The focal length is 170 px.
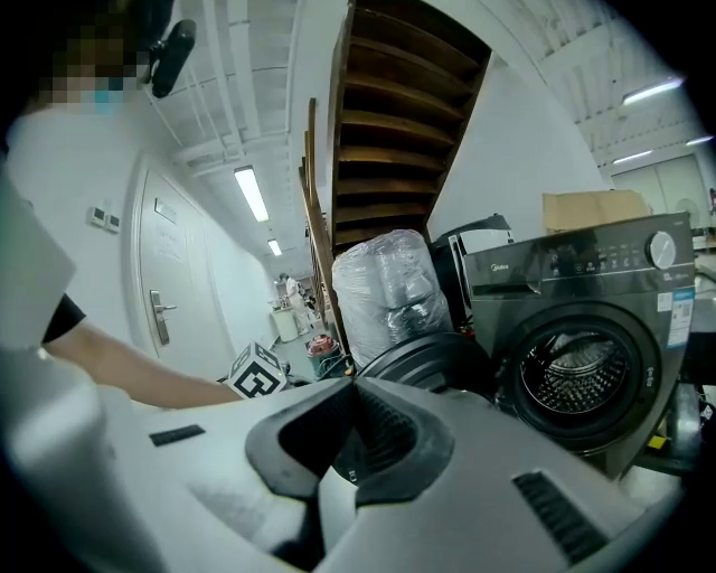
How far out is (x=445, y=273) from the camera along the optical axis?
4.291ft

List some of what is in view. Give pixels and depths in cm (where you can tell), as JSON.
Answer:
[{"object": "cardboard box", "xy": [592, 209]}, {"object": "door", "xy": [431, 359], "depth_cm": 32.5}]

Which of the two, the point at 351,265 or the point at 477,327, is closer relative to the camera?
the point at 477,327

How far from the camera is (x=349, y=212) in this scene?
59.23 inches

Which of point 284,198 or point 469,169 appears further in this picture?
point 284,198

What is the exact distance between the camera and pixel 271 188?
2035 millimetres

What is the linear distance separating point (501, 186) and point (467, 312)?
1150mm

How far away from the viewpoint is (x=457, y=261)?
1.192 m

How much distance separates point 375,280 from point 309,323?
3.370 metres

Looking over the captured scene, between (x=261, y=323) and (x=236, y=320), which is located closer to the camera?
(x=236, y=320)

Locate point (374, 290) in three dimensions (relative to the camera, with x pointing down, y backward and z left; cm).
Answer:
(-1.1, -91.3, -8.7)

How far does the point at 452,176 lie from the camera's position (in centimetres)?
141.1

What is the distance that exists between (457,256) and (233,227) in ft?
10.329

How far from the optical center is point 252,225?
9.269 feet

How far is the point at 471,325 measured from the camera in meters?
0.873

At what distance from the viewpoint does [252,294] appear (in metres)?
2.674

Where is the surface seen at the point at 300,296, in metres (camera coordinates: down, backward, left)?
(0.080, -3.810, 1.344)

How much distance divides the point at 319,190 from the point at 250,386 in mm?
1930
